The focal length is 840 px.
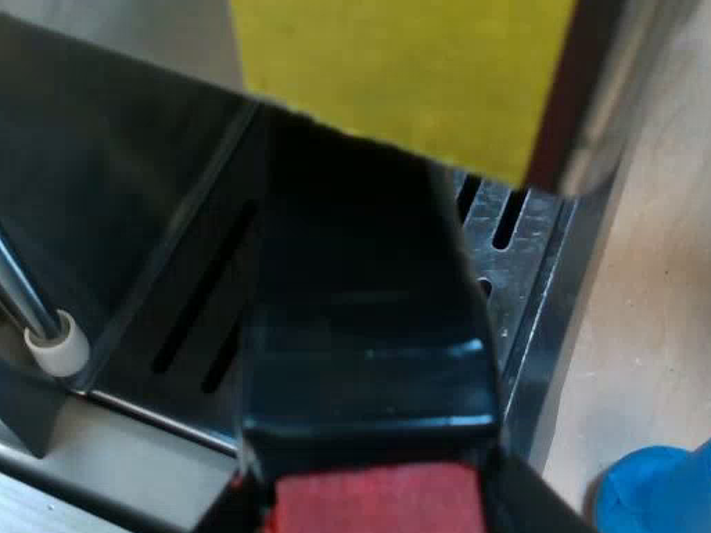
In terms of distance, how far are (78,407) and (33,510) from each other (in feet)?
0.097

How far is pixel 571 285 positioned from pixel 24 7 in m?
0.209

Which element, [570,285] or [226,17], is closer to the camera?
[226,17]

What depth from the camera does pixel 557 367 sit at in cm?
25.4

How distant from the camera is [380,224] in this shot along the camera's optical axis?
3.55 inches

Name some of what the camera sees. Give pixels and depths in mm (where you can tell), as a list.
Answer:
- yellow strip (401, 47)
- machine (96, 159): 213 mm
- steam wand (4, 283): 179 mm
- tabletop (678, 296): 326 mm
- drip tray (510, 227): 273 mm
- blue tamper (693, 518): 238 mm

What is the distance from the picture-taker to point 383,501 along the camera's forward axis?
0.076 metres

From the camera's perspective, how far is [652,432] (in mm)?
296

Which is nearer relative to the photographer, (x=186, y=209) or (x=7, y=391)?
(x=7, y=391)

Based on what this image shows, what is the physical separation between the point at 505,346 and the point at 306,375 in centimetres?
17.9

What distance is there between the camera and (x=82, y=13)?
0.264 ft

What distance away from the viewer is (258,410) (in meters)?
0.076

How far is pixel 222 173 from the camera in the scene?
27.9 centimetres

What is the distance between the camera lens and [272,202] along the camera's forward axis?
0.300 feet

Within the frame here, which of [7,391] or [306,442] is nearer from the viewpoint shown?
[306,442]

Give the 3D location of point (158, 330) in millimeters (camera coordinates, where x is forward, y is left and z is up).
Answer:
(248, 58, -19)

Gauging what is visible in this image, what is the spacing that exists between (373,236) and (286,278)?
0.036 ft

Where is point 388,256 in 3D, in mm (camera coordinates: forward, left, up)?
(88, -3, 1)
